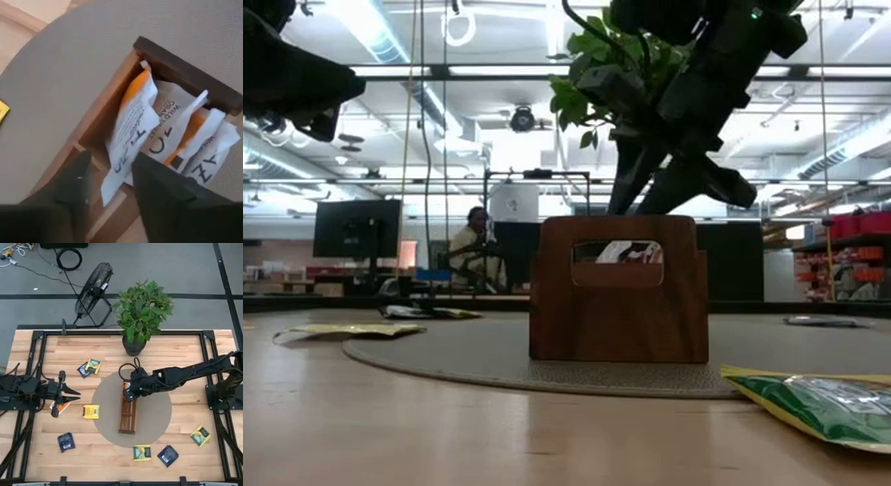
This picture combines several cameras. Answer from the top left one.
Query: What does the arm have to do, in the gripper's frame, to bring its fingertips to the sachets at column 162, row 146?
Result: right by 1.0 in, up by 0.2 in, forward by 0.2 in
